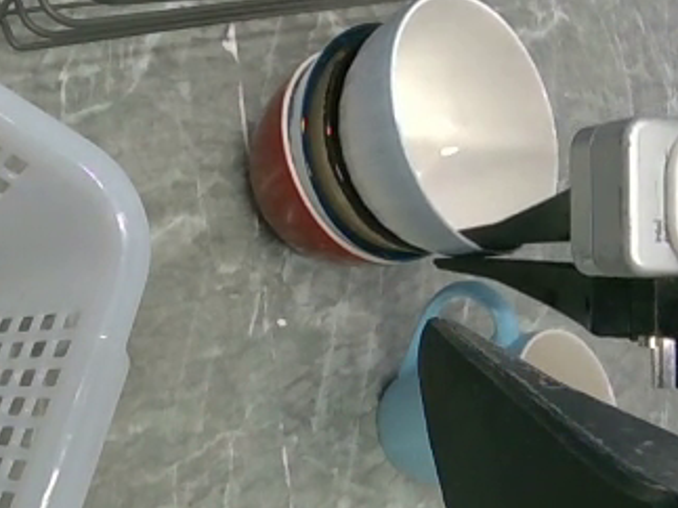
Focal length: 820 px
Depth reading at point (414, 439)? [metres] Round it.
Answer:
0.45 metres
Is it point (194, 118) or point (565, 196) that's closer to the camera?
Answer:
Point (565, 196)
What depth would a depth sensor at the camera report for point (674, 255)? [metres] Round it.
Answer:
0.22 metres
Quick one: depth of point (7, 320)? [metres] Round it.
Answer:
0.29 metres
